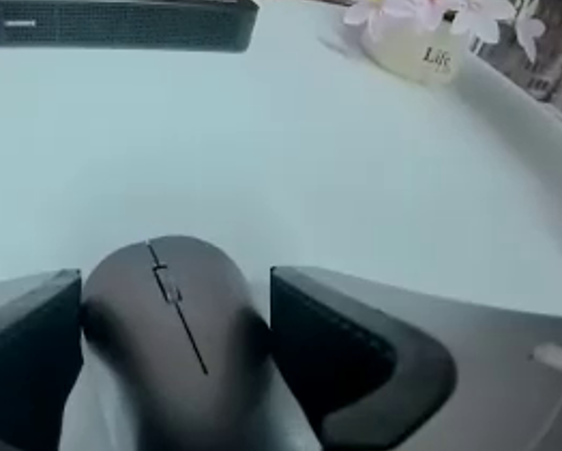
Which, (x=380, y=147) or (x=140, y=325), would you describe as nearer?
(x=140, y=325)

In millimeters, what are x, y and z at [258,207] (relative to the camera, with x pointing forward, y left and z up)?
(173, 11, 9)

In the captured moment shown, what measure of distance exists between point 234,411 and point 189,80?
0.694 ft

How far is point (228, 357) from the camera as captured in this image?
0.113 m

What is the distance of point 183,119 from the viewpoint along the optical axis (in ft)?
0.634

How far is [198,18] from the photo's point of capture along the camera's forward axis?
22.6cm

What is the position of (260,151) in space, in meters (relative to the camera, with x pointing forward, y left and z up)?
(0.201, 0.012, 0.045)

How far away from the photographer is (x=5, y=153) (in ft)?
0.416

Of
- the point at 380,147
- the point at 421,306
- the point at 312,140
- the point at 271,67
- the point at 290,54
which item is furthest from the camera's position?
the point at 290,54

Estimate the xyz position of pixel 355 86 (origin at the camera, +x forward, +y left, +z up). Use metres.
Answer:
(0.304, -0.077, 0.128)

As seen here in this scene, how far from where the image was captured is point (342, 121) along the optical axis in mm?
255

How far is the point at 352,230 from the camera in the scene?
0.187 metres

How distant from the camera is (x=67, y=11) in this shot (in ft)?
0.556

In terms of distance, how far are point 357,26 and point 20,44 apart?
1.476ft

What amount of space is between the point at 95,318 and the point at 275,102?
19.6 cm

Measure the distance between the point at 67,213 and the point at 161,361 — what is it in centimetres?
7.8

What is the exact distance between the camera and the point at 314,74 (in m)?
0.294

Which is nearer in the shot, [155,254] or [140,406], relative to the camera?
[140,406]

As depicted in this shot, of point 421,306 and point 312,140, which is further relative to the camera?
point 312,140

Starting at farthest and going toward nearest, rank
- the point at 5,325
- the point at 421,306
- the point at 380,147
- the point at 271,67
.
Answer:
the point at 271,67, the point at 380,147, the point at 421,306, the point at 5,325

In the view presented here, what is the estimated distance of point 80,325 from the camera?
0.106 meters

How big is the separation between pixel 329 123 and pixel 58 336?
0.722 ft

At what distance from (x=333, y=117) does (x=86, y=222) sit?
0.198 metres
